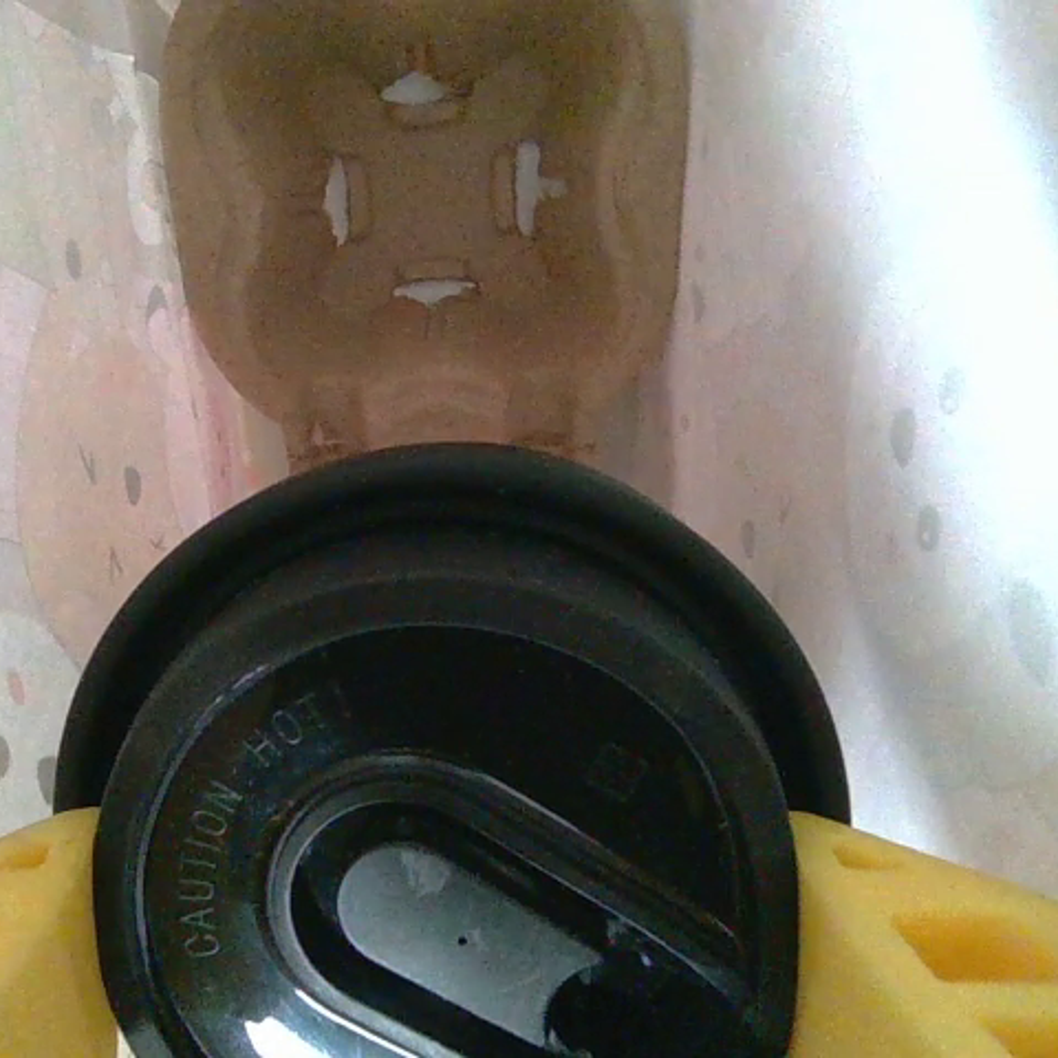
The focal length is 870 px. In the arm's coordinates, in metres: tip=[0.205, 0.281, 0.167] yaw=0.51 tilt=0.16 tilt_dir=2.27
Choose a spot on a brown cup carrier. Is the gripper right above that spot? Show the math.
Brown cup carrier: at (428, 192)
Where the gripper would land: (442, 865)
Error right in the image ≈ -0.007 m
Error up in the image ≈ 0.080 m
Image right, in the arm's axes = (cos(yaw), sin(yaw)) = (cos(0.51), sin(0.51)) = (0.873, 0.488)
Image up, in the arm's axes = (-sin(yaw), cos(yaw)) = (-0.488, 0.873)
Move = error right * image right + error up * image up = -0.007 * (0.873, 0.488) + 0.080 * (-0.488, 0.873) = (-0.045, 0.066) m
Target = tip + move = (0.205, 0.281) + (-0.045, 0.066) = (0.160, 0.347) m
Length of the move = sqrt((-0.045)^2 + 0.066^2) = 0.080 m
Lined up (within 0.02 m)? 0.080 >= 0.02, so no
